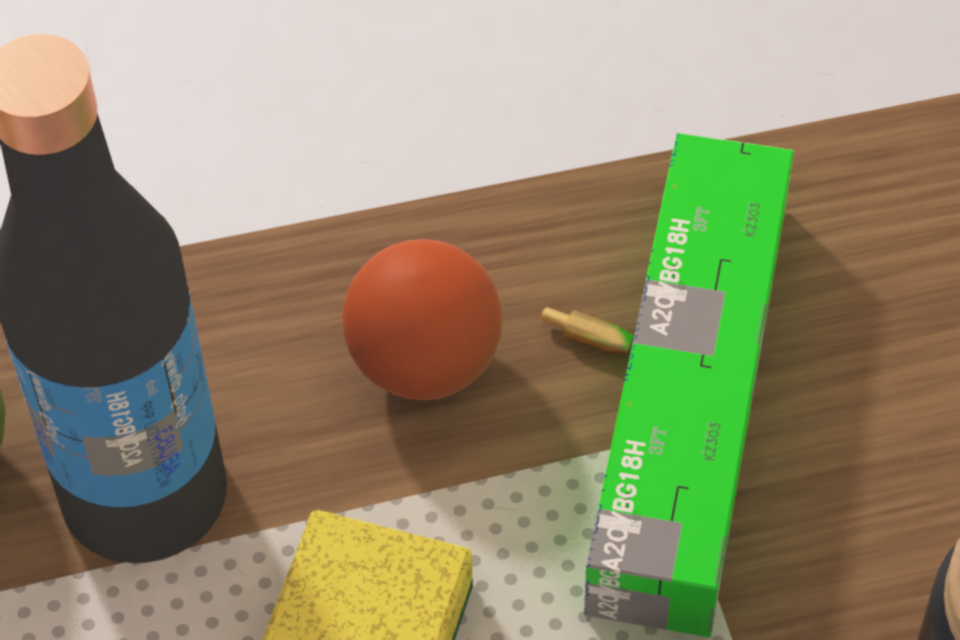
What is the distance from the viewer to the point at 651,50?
2.048 metres

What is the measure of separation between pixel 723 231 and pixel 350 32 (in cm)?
120.9

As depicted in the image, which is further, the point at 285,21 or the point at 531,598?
the point at 285,21

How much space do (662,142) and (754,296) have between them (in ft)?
3.700

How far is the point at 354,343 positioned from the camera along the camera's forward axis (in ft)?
2.849

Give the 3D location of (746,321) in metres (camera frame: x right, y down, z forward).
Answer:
(0.095, 0.001, 0.869)

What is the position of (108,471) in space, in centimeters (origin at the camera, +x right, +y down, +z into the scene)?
(-12.2, 5.0, 80.7)

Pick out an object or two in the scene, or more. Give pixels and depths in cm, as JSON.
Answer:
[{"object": "plug", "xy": [591, 331], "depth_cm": 90.0}, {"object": "ball", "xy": [422, 319], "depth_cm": 85.3}]

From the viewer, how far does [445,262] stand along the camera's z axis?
86.3 centimetres

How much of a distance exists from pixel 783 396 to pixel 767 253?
5.3 centimetres

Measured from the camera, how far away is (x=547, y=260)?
931 mm

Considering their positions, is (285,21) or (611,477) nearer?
(611,477)

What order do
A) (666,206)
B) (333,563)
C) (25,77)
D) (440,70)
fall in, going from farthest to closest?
(440,70), (666,206), (333,563), (25,77)

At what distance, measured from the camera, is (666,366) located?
0.859 meters

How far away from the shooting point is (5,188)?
1.978 metres

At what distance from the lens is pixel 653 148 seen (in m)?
1.990

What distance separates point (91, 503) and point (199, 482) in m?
0.038

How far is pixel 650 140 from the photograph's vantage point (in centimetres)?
199.5
